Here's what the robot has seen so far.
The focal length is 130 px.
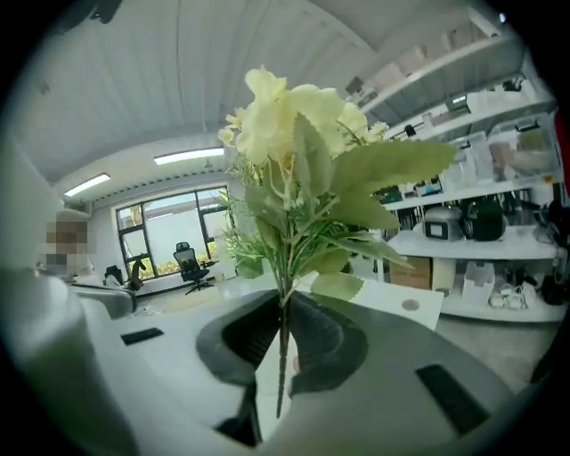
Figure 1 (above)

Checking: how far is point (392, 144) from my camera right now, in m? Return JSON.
{"result_m": 0.06}
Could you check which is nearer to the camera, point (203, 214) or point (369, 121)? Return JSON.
{"result": "point (369, 121)"}
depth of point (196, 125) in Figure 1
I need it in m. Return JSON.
{"result_m": 1.53}
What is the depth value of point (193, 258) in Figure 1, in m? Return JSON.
{"result_m": 2.74}
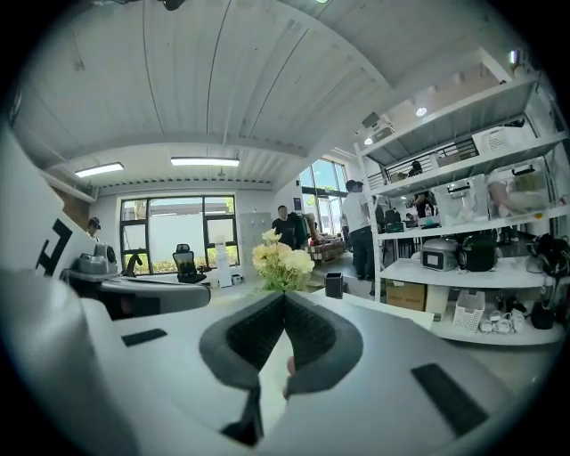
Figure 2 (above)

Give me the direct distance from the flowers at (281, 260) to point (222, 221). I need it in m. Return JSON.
{"result_m": 3.86}
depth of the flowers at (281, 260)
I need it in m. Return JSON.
{"result_m": 0.27}
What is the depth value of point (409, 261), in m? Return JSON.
{"result_m": 1.13}
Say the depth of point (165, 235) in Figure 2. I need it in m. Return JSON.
{"result_m": 2.93}
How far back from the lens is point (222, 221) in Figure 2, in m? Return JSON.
{"result_m": 3.67}
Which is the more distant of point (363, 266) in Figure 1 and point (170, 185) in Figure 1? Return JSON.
{"result": "point (170, 185) in Figure 1"}
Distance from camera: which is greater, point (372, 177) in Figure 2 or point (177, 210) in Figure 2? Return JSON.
{"result": "point (372, 177) in Figure 2"}
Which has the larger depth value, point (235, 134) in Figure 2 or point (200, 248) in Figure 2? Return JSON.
{"result": "point (200, 248) in Figure 2"}
